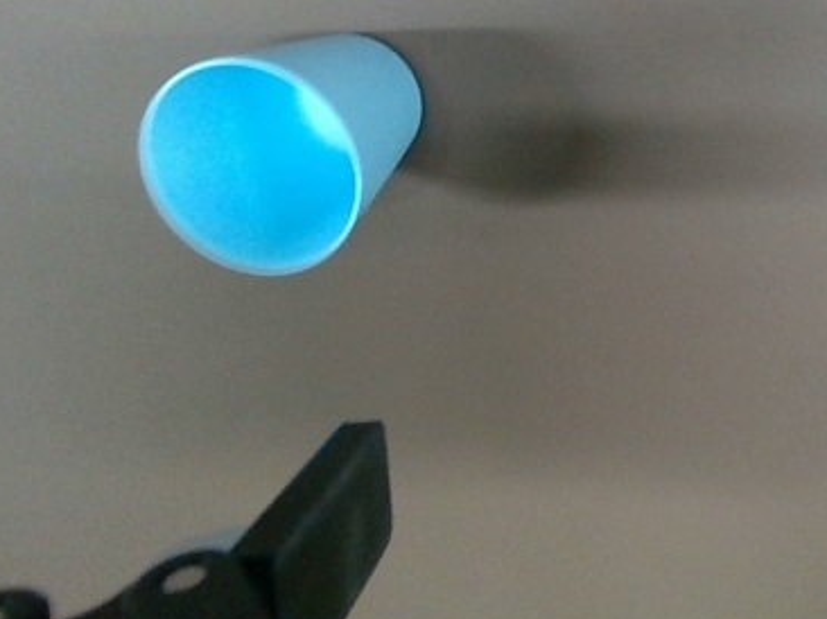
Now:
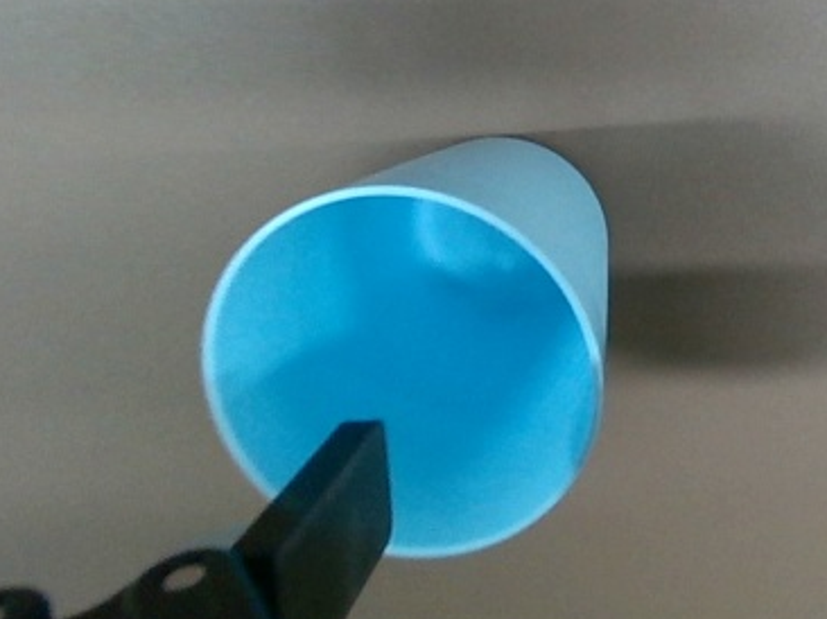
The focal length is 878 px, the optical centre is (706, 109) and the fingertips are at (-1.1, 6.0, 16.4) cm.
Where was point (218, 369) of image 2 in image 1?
[152, 169]
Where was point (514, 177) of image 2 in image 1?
[354, 66]
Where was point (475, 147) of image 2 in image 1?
[333, 40]
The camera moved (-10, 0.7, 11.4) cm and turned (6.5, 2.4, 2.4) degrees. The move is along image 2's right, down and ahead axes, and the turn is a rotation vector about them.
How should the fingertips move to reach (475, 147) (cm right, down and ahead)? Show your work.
In image 1: (333, 40)
Lens distortion: small
Corrected for the turn = (333, 40) rotated by (-6.5, -2.4, -2.4) degrees = (289, 156)
Parallax in x = 289 - 475 = -186 px
Pixels from centre = 289 - 706 = -417 px
Depth = (focal length * move right - pixels from centre * move ahead) / parallax = (878 * (-10) - (-417) * 11.4) / (-186) = (-8780 - (-4753.8)) / (-186) = -4026.2 / (-186) = 21.6 cm
Right of the camera = (x - centre x) * depth / focal length = (475 - 706) * 21.6 / 878 = -5.7 cm
Down from the camera = (y - centre y) * depth / focal length = (147 - 109) * 21.6 / 878 = 0.9 cm
Offset = (right, down, depth) - fingertips = (-5.7, 0.9, 21.6) - (-1.1, 6.0, 16.4) = (-4.6, -5.1, 5.2) cm
If I closed now, would that point be between the fingertips? no
